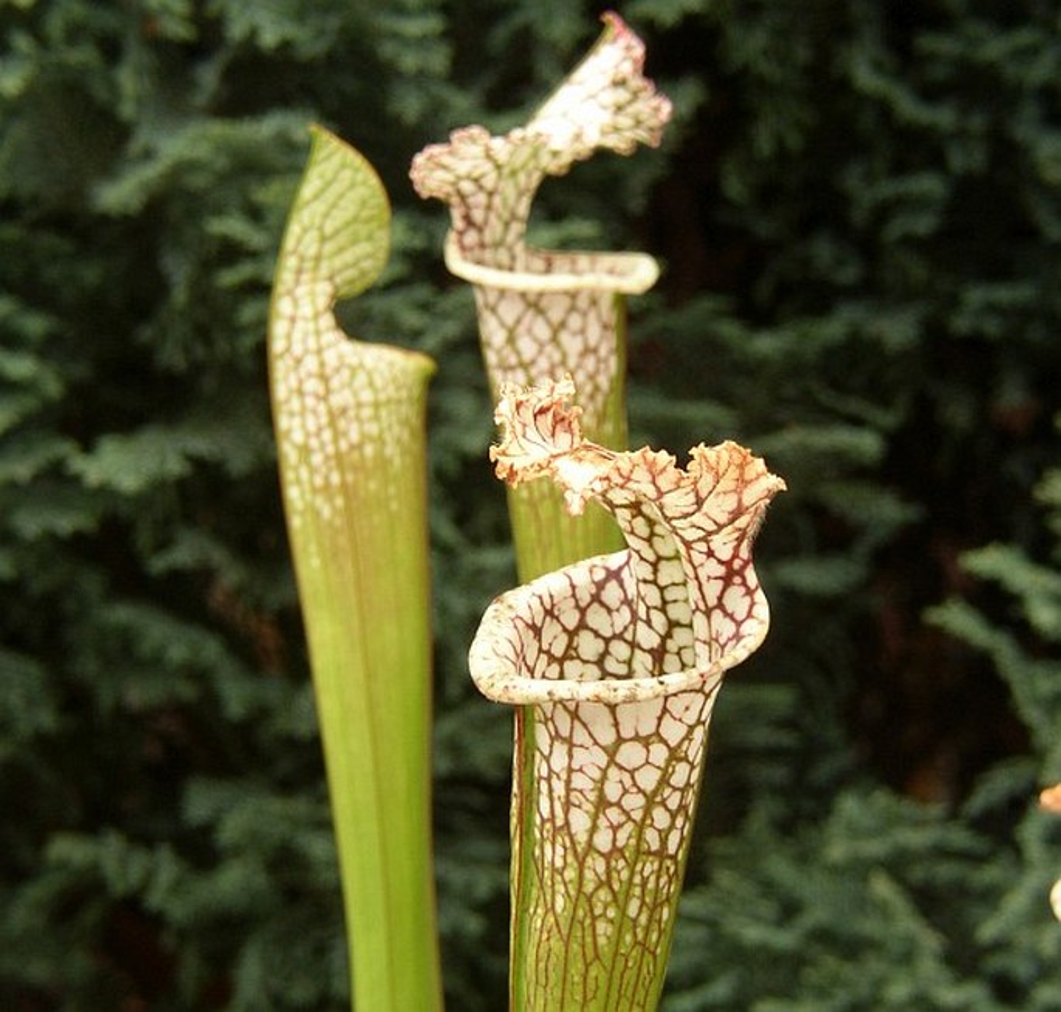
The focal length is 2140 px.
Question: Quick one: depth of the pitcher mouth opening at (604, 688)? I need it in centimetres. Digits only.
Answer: 46.3

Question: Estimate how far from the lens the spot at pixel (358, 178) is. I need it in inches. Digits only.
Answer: 22.8

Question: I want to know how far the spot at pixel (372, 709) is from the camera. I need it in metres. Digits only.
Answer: 0.559

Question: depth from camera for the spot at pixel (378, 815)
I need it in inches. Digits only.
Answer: 22.0

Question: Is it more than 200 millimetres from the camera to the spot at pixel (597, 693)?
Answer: Yes

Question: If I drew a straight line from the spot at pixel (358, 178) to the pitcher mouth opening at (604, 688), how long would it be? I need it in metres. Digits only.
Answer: 0.183

